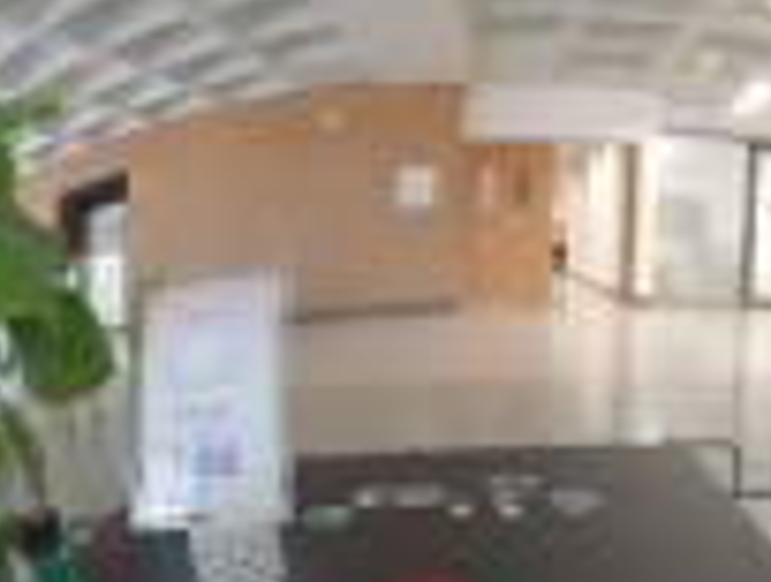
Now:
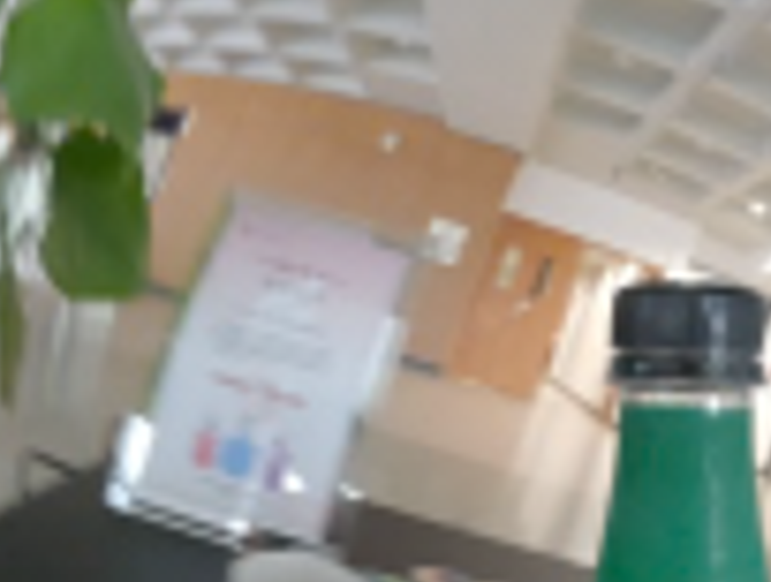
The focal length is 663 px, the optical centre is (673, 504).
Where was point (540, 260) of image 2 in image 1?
[517, 172]
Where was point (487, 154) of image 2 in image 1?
[431, 95]
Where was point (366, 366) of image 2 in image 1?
[271, 367]
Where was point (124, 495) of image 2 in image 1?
[140, 521]
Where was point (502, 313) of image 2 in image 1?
[497, 233]
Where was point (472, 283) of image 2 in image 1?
[457, 216]
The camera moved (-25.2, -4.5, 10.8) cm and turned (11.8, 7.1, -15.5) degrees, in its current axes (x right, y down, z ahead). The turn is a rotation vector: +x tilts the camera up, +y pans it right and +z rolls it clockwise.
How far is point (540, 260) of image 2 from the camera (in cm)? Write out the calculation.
In image 1: (517, 172)
Lens distortion: too large to triangulate
Estimated depth ≈ 687.6 cm
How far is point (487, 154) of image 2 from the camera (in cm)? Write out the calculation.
In image 1: (431, 95)
Lens distortion: too large to triangulate
Estimated depth ≈ 628.7 cm
